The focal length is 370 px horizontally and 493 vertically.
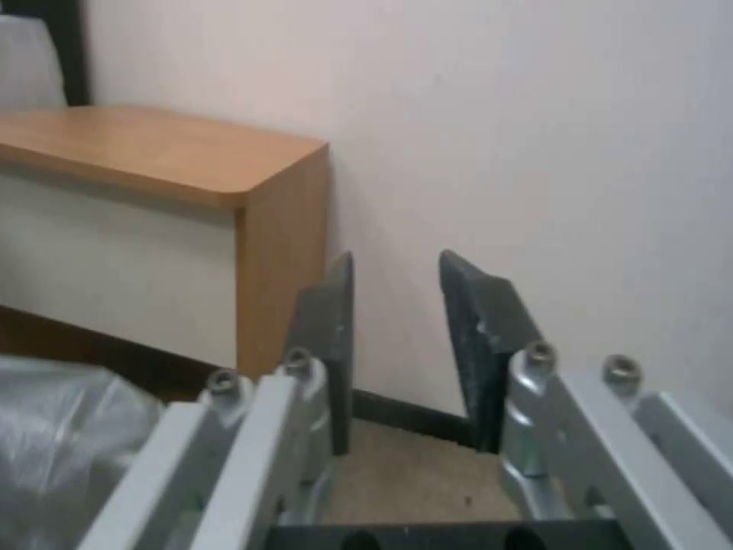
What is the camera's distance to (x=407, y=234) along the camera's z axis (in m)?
0.70

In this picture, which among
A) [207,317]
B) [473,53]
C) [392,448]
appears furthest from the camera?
[392,448]

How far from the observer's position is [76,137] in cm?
46.4

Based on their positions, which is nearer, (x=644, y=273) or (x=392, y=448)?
(x=644, y=273)

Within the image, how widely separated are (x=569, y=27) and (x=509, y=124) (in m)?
0.13

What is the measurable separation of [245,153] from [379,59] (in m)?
0.27

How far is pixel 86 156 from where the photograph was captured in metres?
0.40

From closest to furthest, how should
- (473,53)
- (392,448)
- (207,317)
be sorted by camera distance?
(207,317) → (473,53) → (392,448)

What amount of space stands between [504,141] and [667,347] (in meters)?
0.42

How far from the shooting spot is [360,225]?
714 millimetres

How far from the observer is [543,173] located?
630mm

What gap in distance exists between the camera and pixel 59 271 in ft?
1.44

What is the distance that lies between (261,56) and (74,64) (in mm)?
364

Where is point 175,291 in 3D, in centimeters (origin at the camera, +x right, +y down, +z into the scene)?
(-21.8, 1.3, 42.2)

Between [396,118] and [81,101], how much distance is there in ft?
2.02

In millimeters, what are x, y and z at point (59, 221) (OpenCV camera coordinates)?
(-352, -47, 421)

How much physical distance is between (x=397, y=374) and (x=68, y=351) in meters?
0.61

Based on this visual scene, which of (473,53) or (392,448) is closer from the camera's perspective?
(473,53)

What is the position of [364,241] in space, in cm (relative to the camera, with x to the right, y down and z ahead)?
(-0.4, -5.1, 72.2)

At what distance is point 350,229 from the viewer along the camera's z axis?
719 millimetres

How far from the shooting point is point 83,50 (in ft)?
2.27

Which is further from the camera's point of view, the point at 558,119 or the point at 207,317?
the point at 558,119

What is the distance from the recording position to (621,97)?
577 mm
